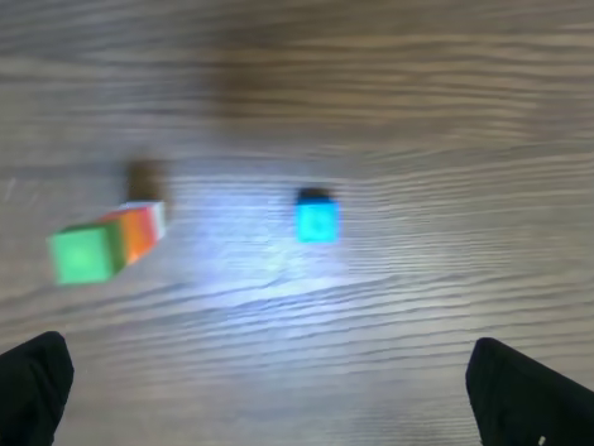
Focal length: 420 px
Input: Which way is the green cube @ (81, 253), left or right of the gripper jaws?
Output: left
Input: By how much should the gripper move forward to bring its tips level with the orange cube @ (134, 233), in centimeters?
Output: 13.4 centimeters
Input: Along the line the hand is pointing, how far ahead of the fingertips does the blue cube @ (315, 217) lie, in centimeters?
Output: 16.8 centimeters
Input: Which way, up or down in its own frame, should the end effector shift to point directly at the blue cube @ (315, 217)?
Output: down
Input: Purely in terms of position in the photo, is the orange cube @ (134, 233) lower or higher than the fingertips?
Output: higher
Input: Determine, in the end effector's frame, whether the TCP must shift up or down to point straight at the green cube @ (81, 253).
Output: down
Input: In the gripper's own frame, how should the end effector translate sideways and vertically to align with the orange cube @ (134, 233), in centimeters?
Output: left: 7.8 centimeters and down: 3.9 centimeters
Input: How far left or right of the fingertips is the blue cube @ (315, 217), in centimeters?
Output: right: 2.9 centimeters
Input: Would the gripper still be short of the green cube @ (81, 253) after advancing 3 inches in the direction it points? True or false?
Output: true
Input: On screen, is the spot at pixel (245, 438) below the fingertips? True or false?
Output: true
